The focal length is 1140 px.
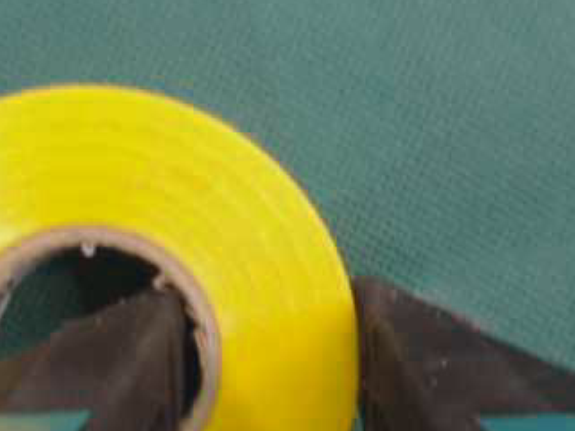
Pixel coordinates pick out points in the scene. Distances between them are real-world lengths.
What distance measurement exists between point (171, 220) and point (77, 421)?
48mm

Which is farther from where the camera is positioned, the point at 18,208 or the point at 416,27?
the point at 416,27

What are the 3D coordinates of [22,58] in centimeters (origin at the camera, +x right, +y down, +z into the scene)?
(-3.9, -2.3, 16.9)

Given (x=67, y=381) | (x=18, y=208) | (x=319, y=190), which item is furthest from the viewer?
(x=319, y=190)

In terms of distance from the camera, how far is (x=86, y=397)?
10.9 cm

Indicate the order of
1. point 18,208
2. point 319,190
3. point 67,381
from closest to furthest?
1. point 67,381
2. point 18,208
3. point 319,190

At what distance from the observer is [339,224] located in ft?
0.56

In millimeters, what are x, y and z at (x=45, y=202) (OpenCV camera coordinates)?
(-31, -2, 145)

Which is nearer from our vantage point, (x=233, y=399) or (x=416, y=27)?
(x=233, y=399)

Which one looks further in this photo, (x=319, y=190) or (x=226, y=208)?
(x=319, y=190)

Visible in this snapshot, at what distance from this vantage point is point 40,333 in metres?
0.16

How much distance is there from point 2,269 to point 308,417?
44 mm

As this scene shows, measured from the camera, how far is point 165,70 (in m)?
0.17

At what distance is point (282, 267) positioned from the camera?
14.7 centimetres

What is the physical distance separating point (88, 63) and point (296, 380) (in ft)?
0.19

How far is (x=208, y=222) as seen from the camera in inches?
5.76

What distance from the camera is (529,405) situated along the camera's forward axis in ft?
0.35

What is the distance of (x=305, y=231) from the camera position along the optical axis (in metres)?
0.15

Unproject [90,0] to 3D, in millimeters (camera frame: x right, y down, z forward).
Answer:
(-29, -32, 170)

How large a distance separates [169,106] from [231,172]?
0.01 m

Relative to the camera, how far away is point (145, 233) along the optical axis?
14.6 cm

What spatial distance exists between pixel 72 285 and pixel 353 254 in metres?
0.04

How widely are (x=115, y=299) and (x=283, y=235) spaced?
1.26 inches
